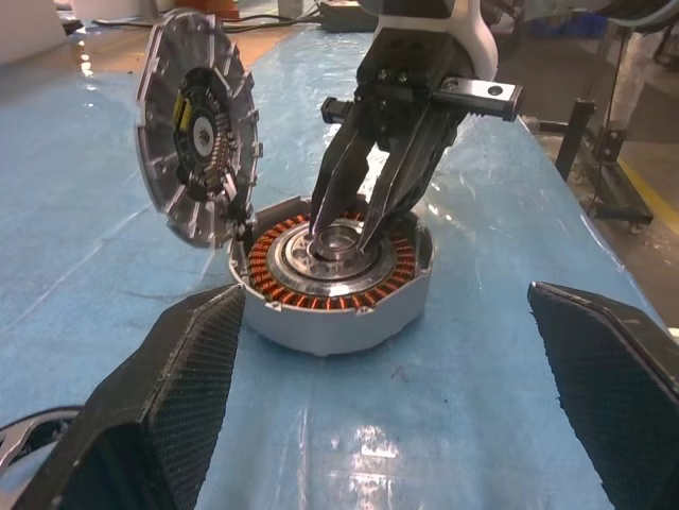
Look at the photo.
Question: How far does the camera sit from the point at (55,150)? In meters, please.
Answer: 0.369 m

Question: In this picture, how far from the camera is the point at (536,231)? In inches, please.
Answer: 10.0 in

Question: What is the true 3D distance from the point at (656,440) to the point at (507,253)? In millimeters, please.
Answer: 184 mm

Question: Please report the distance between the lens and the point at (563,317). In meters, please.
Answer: 0.087 m

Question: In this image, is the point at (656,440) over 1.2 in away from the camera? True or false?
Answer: True

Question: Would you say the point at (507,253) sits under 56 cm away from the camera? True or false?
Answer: True

